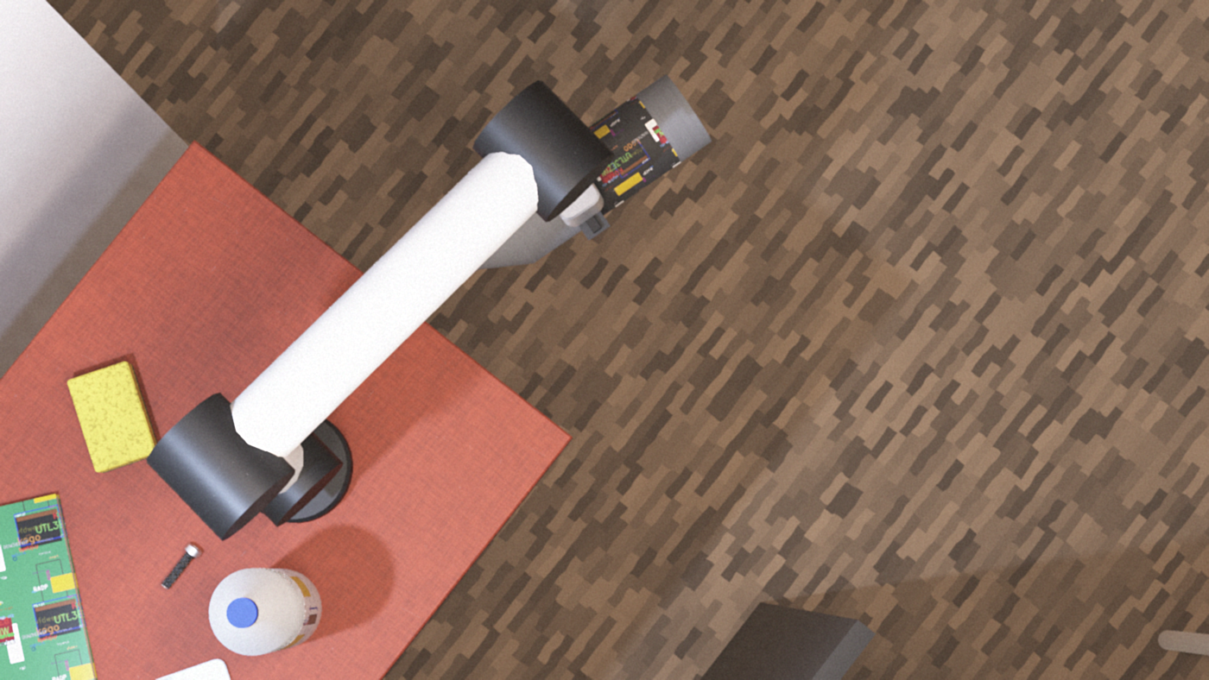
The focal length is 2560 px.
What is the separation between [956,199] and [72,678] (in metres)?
1.581

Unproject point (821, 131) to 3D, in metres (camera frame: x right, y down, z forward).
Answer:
(0.321, -0.308, 3.790)

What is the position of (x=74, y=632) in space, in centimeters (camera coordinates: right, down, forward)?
(-58.0, 32.0, 280.6)

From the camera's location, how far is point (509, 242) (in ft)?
8.954

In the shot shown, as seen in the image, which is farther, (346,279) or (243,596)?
(346,279)

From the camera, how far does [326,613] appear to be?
2826 mm

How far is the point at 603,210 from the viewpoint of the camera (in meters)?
2.747

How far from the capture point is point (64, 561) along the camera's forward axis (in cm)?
281.3

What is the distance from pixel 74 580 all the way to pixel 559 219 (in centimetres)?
67.1

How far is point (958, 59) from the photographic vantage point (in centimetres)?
379.9

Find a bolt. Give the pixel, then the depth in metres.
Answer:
(181, 565), 2.818 metres

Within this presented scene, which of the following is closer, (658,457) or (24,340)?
(24,340)

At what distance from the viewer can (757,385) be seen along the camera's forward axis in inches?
147.86

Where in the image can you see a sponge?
[113, 417]

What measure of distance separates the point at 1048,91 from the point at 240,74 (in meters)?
1.197

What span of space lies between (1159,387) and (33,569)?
172.9cm

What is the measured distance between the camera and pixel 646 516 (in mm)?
3738

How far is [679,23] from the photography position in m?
3.805

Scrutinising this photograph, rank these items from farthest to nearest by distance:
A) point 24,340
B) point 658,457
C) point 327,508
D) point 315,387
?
point 658,457 → point 24,340 → point 327,508 → point 315,387
